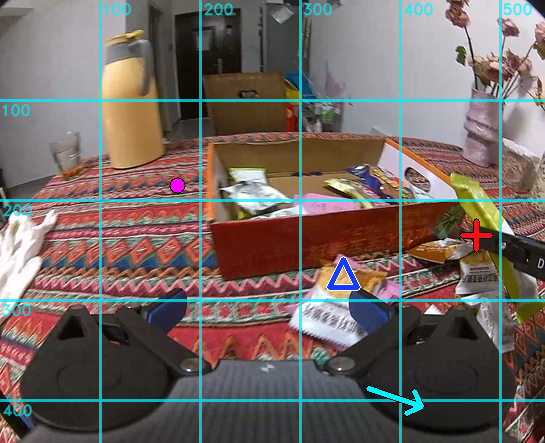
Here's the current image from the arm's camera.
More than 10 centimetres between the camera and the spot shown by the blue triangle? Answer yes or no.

Yes

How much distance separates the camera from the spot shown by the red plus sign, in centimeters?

~16.1 centimetres

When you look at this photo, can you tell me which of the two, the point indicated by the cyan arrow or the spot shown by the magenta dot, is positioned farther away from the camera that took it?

The spot shown by the magenta dot

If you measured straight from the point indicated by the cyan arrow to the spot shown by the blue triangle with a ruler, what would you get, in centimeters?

~17.0 centimetres

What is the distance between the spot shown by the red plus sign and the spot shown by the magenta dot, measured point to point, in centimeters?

~42.3 centimetres

